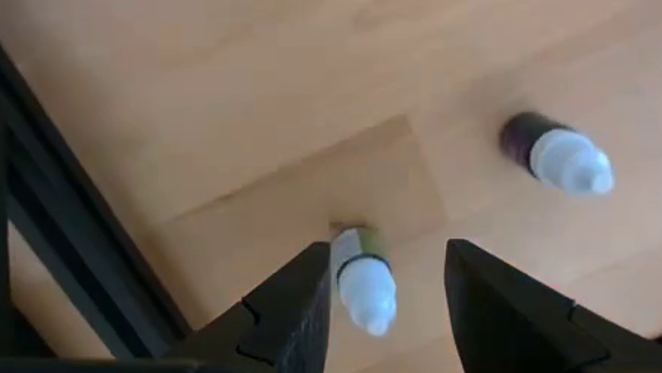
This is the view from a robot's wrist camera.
Going straight from the spot at pixel [38, 182] to the white cap seen at [556, 151] covers 6.4 inches.
The spot at pixel [38, 182] lies at roughly 5.4 inches from the camera.
Between the spot at pixel [427, 199] and the spot at pixel [491, 355], the more distant from the lens is the spot at pixel [427, 199].
The camera is separated from the white cap seen at [556, 151] by 6.5 inches.
In this image, the depth of the spot at pixel [498, 281] is roughly 3.2 inches.
As far as I can tell, the spot at pixel [2, 90] is 5.3 inches from the camera.
